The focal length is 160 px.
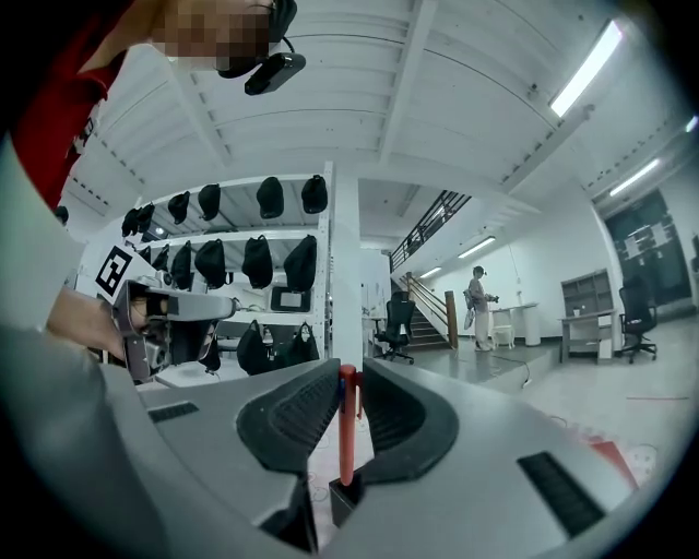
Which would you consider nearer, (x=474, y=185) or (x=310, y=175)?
(x=310, y=175)

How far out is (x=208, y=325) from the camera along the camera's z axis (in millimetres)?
174

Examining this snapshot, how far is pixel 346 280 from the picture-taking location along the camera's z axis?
122.7cm

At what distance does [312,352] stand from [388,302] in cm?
207.4

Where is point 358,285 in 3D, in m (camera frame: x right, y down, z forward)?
(0.052, 0.053, 1.229)

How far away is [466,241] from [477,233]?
477 millimetres

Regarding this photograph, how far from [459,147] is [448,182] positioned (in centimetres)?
48.5

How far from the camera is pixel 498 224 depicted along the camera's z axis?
118.88 inches

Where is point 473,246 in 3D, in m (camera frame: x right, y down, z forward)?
(3.042, -0.808, 3.543)

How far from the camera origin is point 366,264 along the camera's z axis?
3.92 m

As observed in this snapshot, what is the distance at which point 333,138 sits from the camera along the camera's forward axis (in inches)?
60.99

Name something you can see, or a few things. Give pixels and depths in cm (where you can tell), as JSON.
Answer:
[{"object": "marker", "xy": [346, 431], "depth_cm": 10.2}, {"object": "pen holder", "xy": [344, 502]}]

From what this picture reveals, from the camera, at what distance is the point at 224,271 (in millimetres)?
735

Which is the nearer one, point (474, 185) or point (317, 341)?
point (317, 341)

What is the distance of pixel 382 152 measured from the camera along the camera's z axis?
1.57 m

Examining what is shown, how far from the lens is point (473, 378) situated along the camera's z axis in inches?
58.61

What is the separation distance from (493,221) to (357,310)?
3981 mm

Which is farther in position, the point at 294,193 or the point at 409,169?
the point at 409,169
